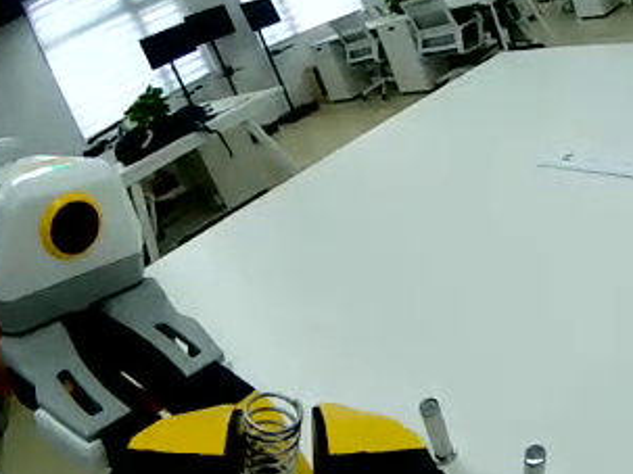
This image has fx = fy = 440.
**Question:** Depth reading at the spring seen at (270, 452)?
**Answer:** 107 mm

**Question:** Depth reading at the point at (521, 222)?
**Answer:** 444 mm

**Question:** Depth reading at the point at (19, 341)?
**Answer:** 151 mm

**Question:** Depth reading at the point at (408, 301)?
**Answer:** 417 mm

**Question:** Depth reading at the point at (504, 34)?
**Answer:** 3278 mm

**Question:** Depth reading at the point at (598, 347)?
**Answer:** 273 mm

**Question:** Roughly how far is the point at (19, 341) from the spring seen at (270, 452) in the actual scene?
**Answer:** 120 mm

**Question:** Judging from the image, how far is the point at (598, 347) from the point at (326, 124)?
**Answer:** 4152 mm

